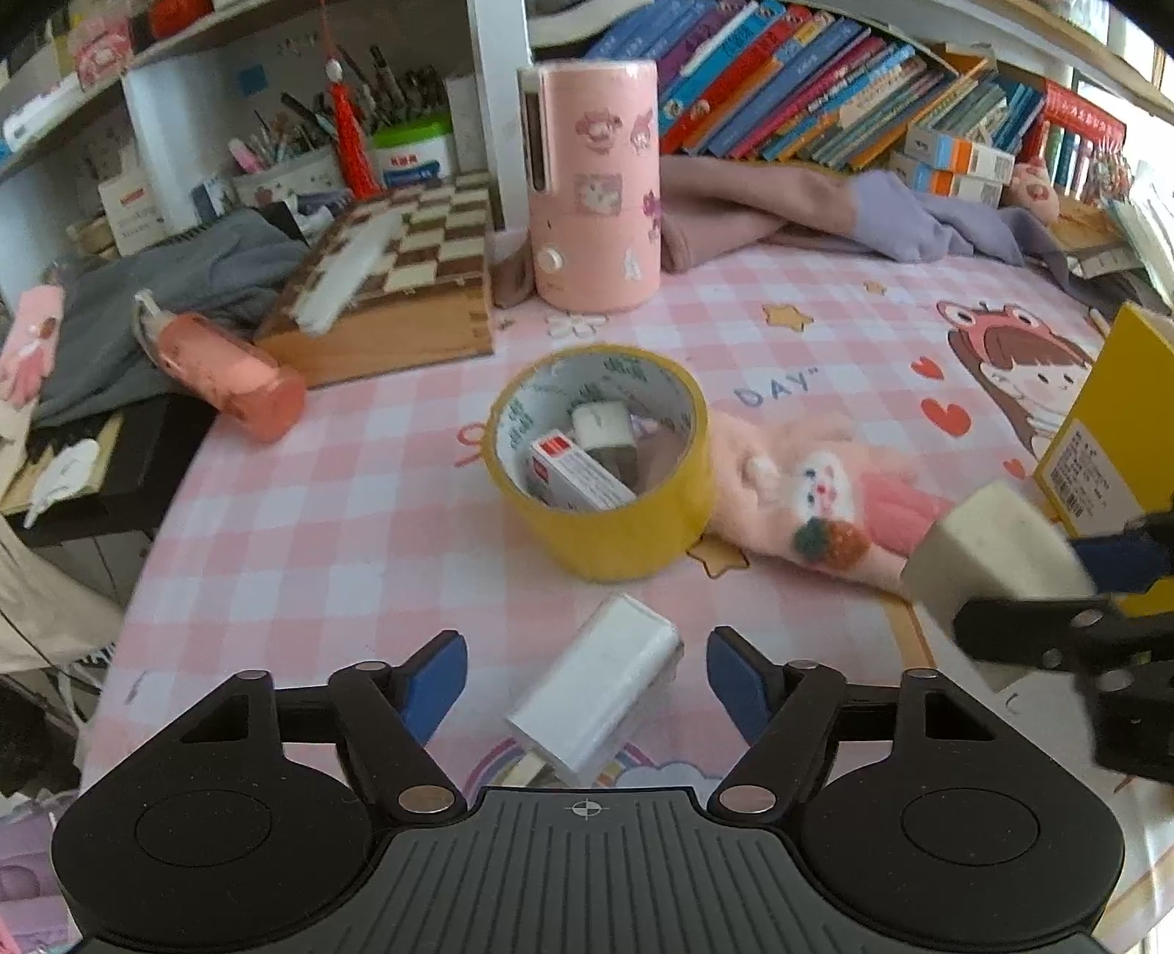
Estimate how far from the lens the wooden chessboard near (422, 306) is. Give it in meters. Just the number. 0.283
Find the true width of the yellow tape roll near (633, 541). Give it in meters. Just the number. 0.078
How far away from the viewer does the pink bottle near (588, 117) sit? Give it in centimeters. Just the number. 24.2
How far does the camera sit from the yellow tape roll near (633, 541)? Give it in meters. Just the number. 0.187
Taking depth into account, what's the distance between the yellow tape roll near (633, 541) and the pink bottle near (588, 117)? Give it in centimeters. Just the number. 22.8
